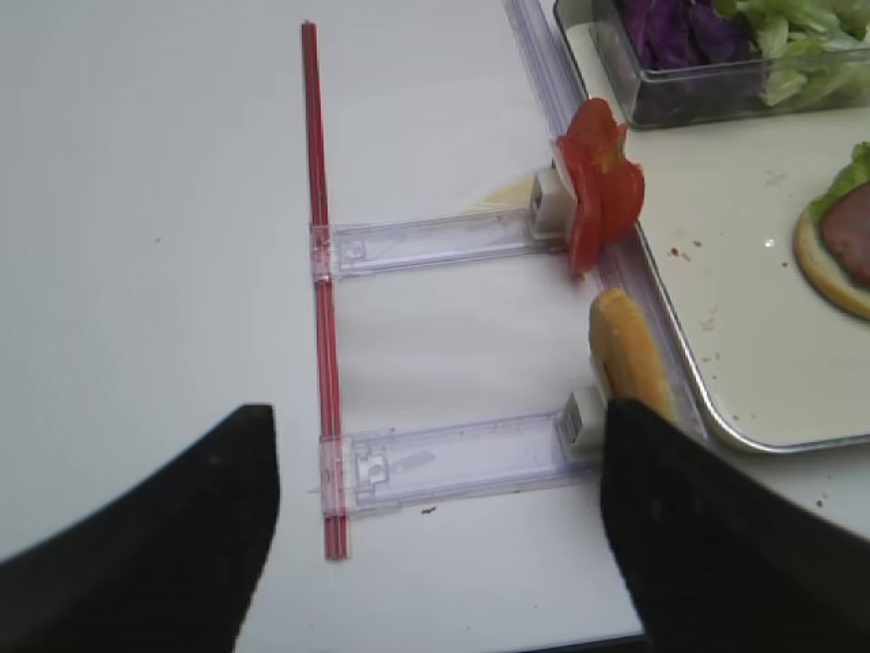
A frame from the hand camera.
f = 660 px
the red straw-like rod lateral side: left
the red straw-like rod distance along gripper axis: 221 mm
